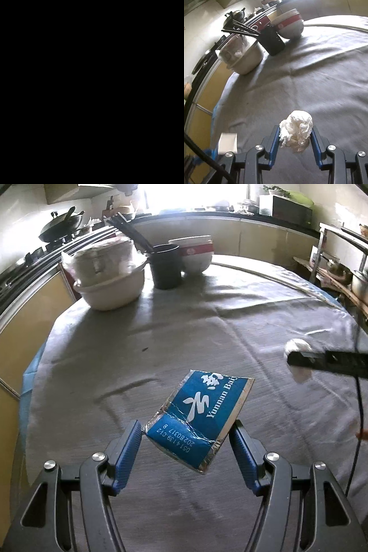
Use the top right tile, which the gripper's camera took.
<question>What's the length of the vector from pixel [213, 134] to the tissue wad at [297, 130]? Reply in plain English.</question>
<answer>~406 millimeters</answer>
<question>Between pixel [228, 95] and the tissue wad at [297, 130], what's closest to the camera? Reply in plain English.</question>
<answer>The tissue wad at [297, 130], by the look of it.</answer>
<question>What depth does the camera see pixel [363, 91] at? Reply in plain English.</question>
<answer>That's 127 millimeters.</answer>
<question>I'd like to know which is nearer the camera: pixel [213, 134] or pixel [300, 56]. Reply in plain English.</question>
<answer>Pixel [300, 56], it seems.</answer>
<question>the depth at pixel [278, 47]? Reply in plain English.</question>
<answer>About 357 millimeters from the camera.</answer>
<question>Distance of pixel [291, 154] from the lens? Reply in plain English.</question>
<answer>147 millimeters from the camera.</answer>
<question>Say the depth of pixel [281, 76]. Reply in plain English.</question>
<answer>About 275 millimeters from the camera.</answer>
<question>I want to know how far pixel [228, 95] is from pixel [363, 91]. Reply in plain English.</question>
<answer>Approximately 474 millimeters.</answer>
